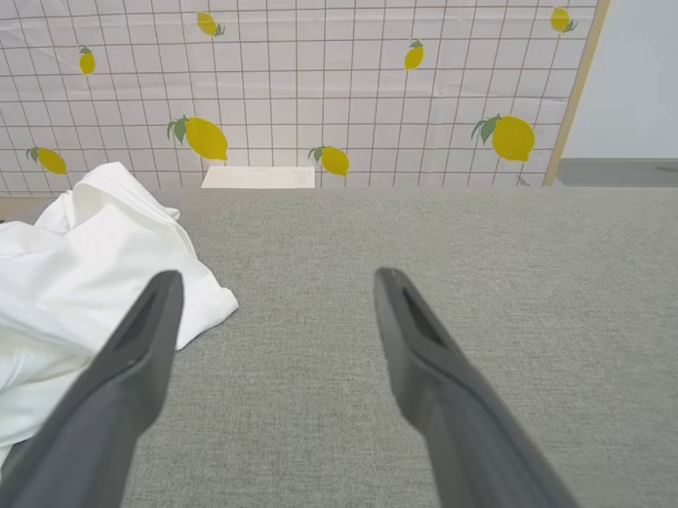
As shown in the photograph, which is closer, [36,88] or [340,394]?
[340,394]

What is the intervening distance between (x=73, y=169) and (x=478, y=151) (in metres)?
0.80

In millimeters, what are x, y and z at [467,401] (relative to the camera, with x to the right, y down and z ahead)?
(19, 22, 76)

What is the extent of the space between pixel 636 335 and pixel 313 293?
188mm

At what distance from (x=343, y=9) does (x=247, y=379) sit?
705mm

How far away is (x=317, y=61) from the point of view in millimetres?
824

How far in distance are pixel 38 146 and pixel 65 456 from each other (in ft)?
3.32

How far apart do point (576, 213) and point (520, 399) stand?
22.0 cm

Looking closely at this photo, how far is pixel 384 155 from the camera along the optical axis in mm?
937

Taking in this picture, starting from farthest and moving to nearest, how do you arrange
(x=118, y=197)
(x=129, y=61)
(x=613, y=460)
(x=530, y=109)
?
(x=530, y=109) > (x=129, y=61) > (x=118, y=197) > (x=613, y=460)

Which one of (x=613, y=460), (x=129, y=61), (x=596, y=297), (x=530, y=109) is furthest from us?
(x=530, y=109)

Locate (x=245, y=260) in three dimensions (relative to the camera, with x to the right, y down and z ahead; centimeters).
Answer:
(-6.9, 0.5, 34.1)

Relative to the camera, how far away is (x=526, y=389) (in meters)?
0.26

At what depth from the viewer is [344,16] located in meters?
0.79

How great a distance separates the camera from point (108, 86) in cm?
81.1

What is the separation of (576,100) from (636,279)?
0.66 meters

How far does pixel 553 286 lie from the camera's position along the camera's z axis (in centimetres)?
33.2

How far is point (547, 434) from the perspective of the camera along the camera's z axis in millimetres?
242

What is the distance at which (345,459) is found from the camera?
0.22 metres

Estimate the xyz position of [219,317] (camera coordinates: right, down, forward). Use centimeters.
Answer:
(-7.4, 3.9, 28.5)

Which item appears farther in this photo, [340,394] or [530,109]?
[530,109]

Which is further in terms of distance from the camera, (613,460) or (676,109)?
(676,109)

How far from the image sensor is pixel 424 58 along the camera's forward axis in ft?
2.75
